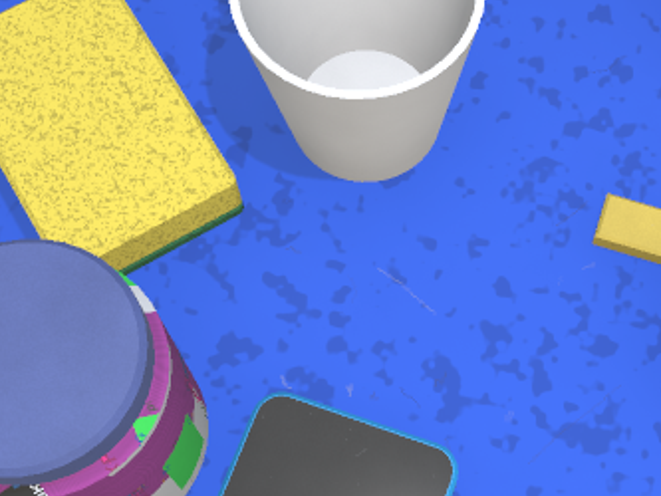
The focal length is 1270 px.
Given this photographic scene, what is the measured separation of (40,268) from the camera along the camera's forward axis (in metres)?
0.373

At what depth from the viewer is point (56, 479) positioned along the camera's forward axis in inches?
14.27

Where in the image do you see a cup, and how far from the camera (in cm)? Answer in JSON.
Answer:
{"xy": [358, 20], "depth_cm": 49.4}

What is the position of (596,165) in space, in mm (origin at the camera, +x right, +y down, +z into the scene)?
(104, -32, 489)

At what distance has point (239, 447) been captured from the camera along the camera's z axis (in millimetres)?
448

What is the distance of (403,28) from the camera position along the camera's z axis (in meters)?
0.491

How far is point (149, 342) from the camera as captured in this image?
370mm

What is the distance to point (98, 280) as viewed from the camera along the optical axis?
37.1cm

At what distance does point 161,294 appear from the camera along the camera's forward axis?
479 mm

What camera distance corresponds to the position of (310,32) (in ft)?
1.604

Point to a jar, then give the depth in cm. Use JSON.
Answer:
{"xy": [50, 391], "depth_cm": 35.9}

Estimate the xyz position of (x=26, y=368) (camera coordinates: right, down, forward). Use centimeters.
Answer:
(-8.4, 3.4, 36.2)
